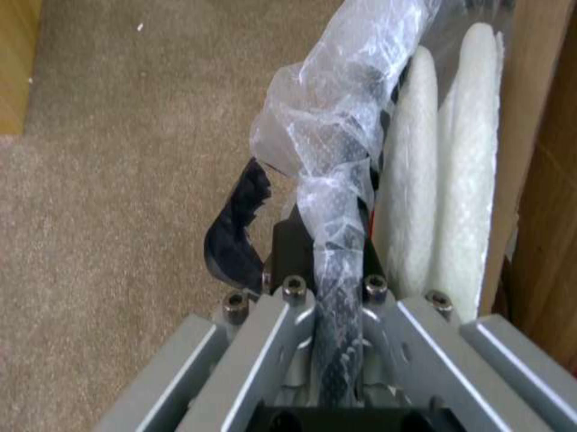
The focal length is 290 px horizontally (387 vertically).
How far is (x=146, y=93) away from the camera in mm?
462

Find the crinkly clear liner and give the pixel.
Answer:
(325,143)

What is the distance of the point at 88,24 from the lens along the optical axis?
1.548 ft

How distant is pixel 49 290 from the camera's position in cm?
35.5

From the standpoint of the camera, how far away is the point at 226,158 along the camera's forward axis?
46.2 cm

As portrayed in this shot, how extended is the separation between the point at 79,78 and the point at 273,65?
0.314 metres

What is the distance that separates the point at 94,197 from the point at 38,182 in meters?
0.070

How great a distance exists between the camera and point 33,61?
0.431m

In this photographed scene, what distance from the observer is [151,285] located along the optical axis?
15.13 inches

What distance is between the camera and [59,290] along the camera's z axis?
357 mm

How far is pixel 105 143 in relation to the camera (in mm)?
423

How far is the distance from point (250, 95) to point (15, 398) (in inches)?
17.13

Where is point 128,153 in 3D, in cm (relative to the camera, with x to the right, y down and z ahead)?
(-23.3, -7.2, 42.6)

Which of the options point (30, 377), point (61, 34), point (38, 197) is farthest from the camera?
point (61, 34)

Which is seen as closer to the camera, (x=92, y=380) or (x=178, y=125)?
(x=92, y=380)

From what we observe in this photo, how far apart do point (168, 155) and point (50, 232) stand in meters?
0.167

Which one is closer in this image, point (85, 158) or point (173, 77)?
point (85, 158)

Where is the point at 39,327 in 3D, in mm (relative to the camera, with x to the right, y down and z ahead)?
(-294, 97, 343)
